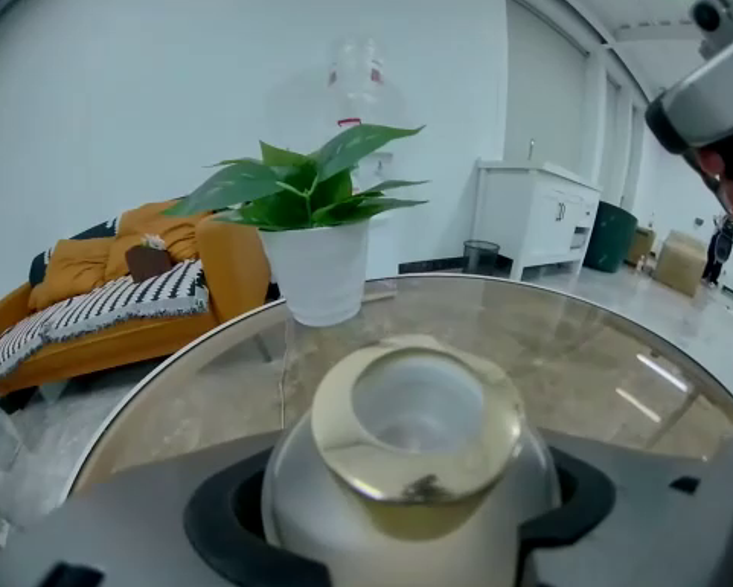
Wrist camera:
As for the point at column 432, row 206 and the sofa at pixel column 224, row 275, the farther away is the point at column 432, row 206.
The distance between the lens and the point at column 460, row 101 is one hundred twenty-one centimetres.
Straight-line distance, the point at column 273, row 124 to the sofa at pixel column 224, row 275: ninety-two centimetres.
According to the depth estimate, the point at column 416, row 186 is one hundred forty centimetres from the camera.
